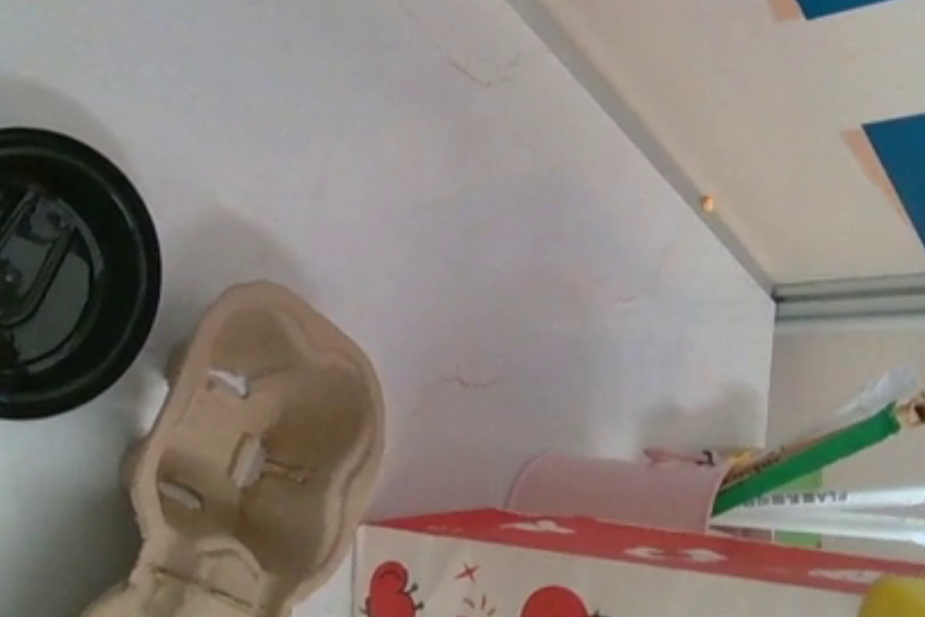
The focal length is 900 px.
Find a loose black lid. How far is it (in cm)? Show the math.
Position in the image: (17, 300)
Endpoints: (15, 129), (15, 419)
Size in the image = 419 − 129 = 290 px
True size ≈ 8.9 cm
Depth = focal length × true size ÷ size in the image = 900 × 8.9 ÷ 290 = 27.6 cm
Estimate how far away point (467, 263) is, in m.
0.489
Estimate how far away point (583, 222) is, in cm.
58.9
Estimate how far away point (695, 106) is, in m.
0.668
